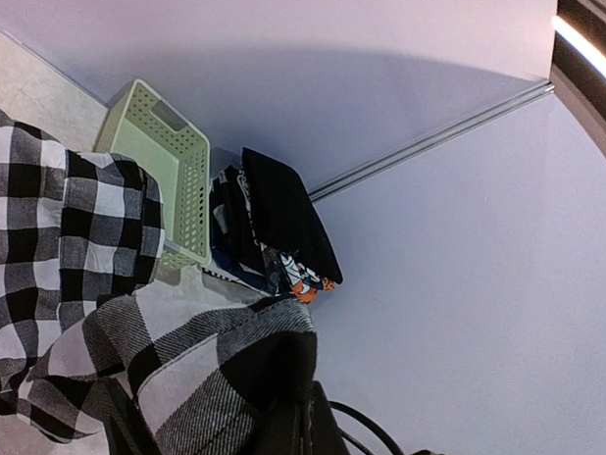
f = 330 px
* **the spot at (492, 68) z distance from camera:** 660 millimeters.
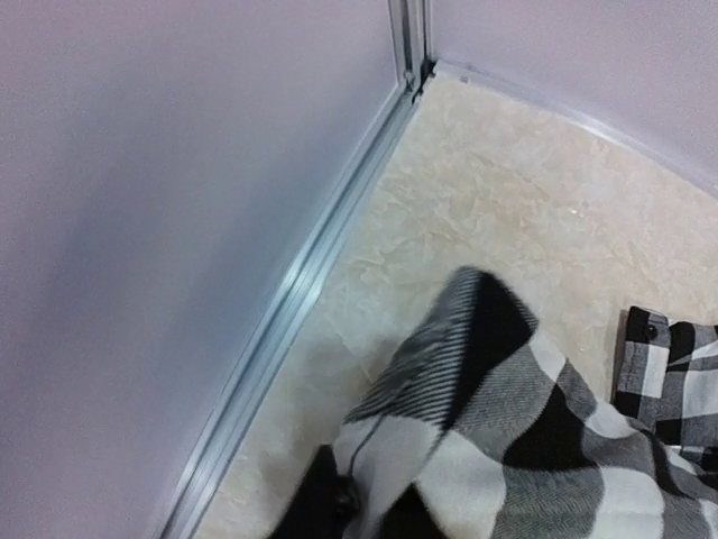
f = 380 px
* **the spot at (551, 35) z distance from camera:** 265 millimeters.
